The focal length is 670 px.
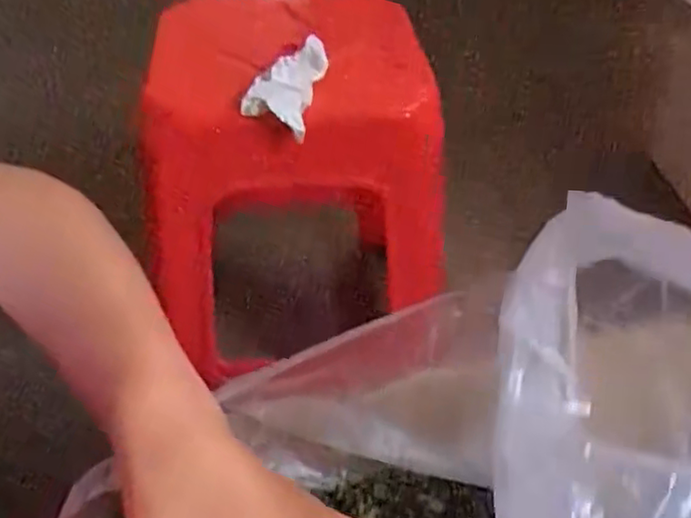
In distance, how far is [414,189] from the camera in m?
0.615

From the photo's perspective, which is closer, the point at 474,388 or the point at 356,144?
the point at 474,388

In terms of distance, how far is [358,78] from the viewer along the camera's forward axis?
62.2 centimetres

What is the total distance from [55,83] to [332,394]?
442mm

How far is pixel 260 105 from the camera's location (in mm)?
589

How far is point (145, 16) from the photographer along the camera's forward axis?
0.541m

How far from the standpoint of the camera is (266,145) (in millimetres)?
615

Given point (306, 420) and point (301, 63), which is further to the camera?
point (301, 63)

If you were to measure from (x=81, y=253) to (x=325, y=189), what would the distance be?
0.328m

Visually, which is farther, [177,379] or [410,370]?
[410,370]

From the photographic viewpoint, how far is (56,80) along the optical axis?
0.597 m

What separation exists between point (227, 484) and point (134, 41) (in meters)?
0.442

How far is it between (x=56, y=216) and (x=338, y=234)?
1.141 ft

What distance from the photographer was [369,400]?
312 mm

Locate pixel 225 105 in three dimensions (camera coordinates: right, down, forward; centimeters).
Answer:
(-11.0, -14.0, 60.8)

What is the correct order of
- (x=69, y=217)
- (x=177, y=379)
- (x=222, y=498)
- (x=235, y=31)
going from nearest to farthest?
(x=222, y=498), (x=177, y=379), (x=69, y=217), (x=235, y=31)

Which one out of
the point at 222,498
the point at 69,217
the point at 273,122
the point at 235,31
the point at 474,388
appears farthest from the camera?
the point at 235,31

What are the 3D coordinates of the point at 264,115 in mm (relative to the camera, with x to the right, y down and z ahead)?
(-72, -128, 593)

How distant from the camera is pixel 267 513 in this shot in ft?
0.723

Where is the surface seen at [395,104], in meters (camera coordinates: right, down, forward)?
(0.045, -0.140, 0.600)

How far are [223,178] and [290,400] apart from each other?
38.2 cm

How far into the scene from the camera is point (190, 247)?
2.317ft
